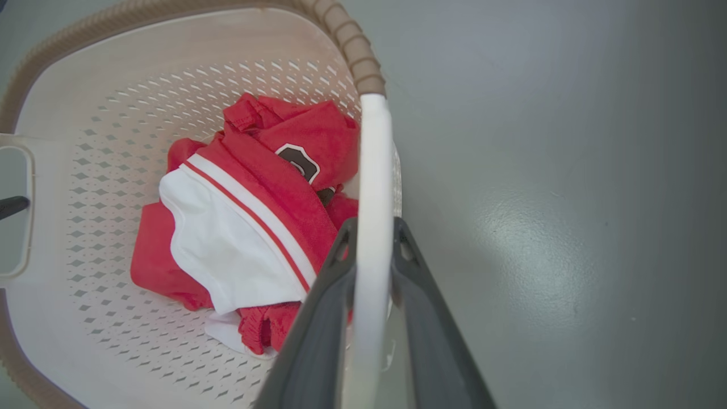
Q1. Report the depth value at point (217, 37). [millimetres]
A1. 158 millimetres.

Q2. Report the depth value at point (512, 79). [millimetres]
A2. 225 millimetres.

Q3. Report the depth value at point (553, 308). [millimetres]
A3. 203 millimetres.

Q4. Report the depth value at point (190, 274). [millimetres]
A4. 211 millimetres.

